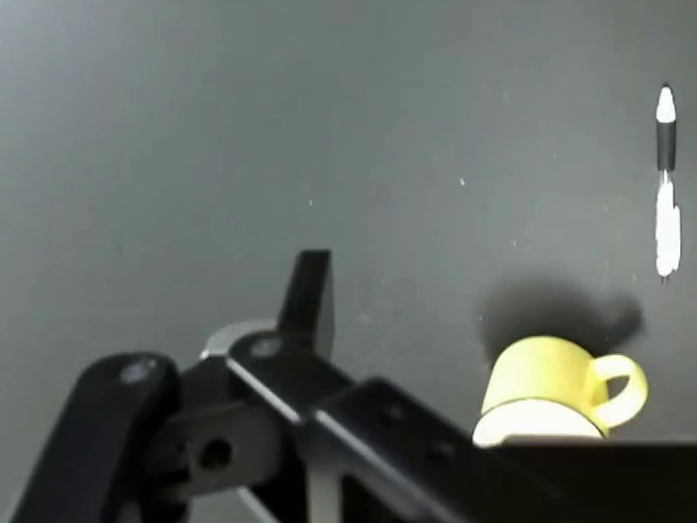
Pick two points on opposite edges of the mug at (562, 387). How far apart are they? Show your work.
Physical span ≈ 11.2 cm
Opposite edges: (485, 392), (646, 382)
Apparent span = √((646 - 485)² + (392 - 382)²) = 161 px
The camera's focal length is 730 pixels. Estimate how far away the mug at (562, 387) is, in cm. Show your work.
Depth = focal length × physical span / apparent span = 730 × 11.2 / 161 = 50.8 cm
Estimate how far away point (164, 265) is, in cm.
62.6
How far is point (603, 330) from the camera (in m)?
0.54
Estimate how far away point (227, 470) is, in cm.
11.5
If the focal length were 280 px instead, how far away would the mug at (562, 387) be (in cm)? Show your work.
Depth = focal length × physical span / apparent span = 280 × 11.2 / 161 = 19.5 cm
